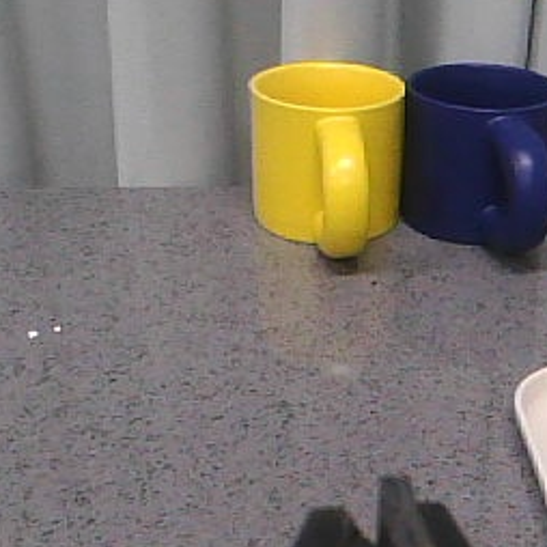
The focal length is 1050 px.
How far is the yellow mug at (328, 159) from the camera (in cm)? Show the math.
Physical size ≈ 8.3 cm
Edges: (253, 159), (399, 159)
Size in the image = 399 - 253 = 146 px
Distance from the camera = focal length × physical size / size in the image = 1050 × 8.3 / 146 = 59.7 cm
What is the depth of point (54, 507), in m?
0.397
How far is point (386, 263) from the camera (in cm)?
58.3
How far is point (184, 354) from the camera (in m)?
0.495
